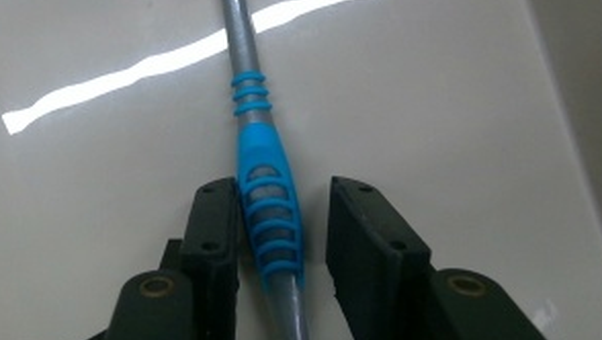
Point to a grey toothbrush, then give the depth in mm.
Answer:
(265, 158), 91 mm

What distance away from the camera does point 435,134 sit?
11.9 cm

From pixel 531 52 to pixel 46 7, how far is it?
0.405ft

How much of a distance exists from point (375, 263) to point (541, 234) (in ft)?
0.230

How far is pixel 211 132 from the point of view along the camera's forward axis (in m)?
0.113

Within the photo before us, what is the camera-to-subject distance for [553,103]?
12.1cm

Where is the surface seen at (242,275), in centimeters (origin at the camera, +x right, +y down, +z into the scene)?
(-1.3, 2.4, 9.9)

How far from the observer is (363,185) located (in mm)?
92

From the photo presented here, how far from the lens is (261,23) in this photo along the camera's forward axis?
0.113 meters

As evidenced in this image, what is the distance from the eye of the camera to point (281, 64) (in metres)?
0.114

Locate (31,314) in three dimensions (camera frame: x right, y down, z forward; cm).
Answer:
(-7.2, 3.8, 10.9)

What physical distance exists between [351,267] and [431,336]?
2.0cm

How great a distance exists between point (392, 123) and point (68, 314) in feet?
0.323

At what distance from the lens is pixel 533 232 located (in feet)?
0.403

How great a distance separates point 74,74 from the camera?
0.355 ft
